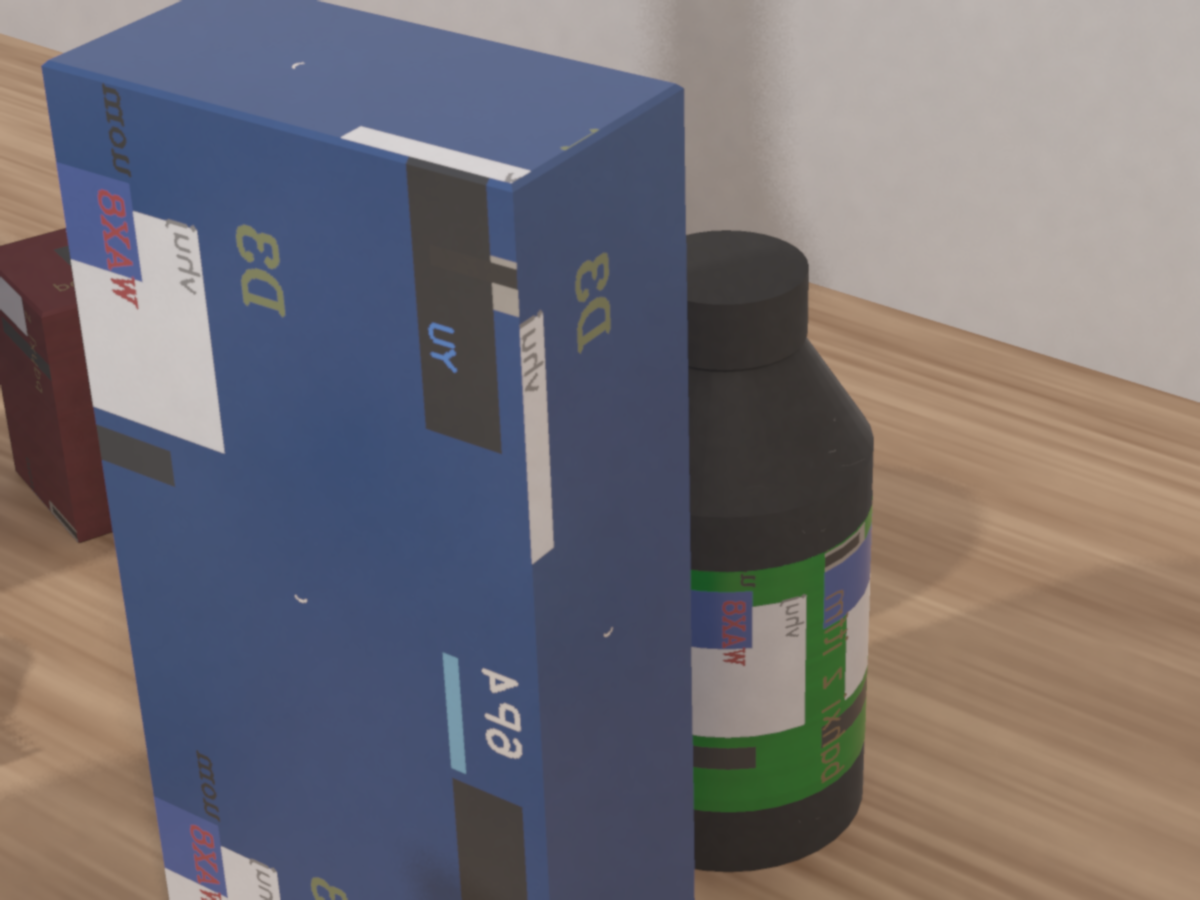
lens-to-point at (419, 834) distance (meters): 0.380
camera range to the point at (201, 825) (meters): 0.414
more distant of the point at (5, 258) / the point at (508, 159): point at (5, 258)
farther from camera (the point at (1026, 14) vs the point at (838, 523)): point at (1026, 14)
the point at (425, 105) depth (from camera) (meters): 0.333
